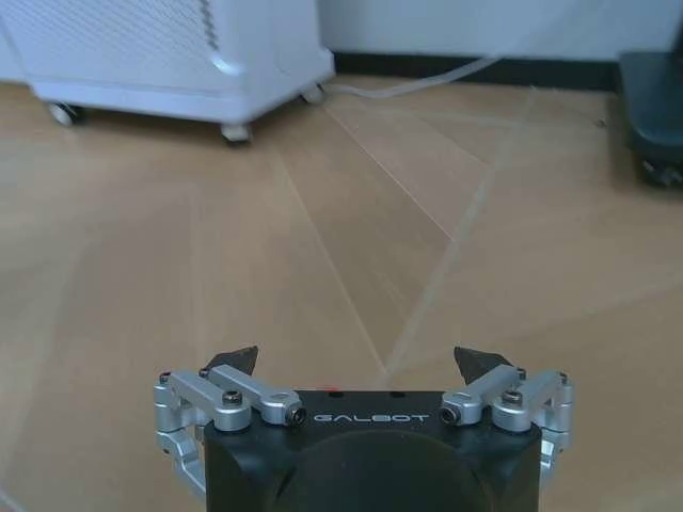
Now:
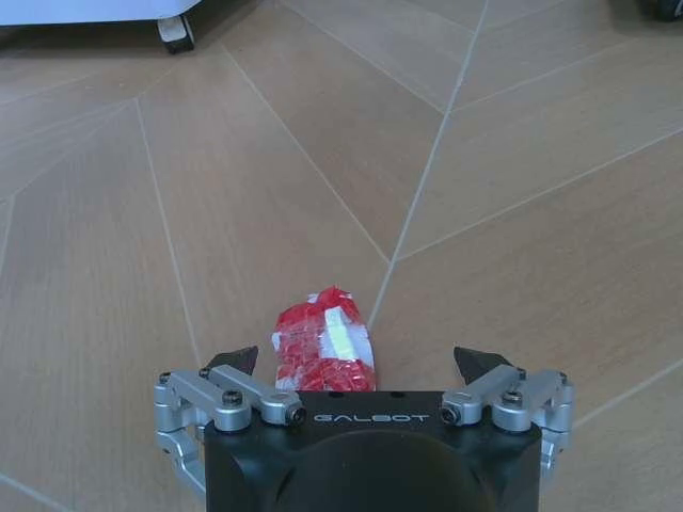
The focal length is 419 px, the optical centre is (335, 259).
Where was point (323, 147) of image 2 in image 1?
[344, 253]
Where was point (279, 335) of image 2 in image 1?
hidden
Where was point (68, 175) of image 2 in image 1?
[123, 241]
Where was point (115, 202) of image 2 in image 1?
[158, 272]
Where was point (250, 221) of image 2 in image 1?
[269, 310]
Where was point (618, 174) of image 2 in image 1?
[595, 320]
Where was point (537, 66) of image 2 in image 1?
[540, 208]
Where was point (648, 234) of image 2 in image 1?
[613, 380]
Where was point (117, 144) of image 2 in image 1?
[169, 220]
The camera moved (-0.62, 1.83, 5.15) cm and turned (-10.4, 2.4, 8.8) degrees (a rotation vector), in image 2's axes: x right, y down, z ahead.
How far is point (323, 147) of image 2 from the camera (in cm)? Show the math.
In image 1: (344, 253)
Lens distortion: small
Corrected for the turn = (344, 253) rotated by (10.4, -2.4, -8.8) degrees = (320, 176)
Parallax in y = 176 - 147 = 29 px
Pixels from centre = 176 - 259 = -83 px
Depth = (focal length * move down - pixels from centre * move ahead) / parallax = (419 * 1.83 - (-83) * 5.15) / 29 = (766.77 - (-427.45)) / 29 = 1194.22 / 29 = 41.2 cm
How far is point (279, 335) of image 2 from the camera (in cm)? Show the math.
In image 1: hidden, so can't triangulate
Depth by eye ≈ 23.2 cm
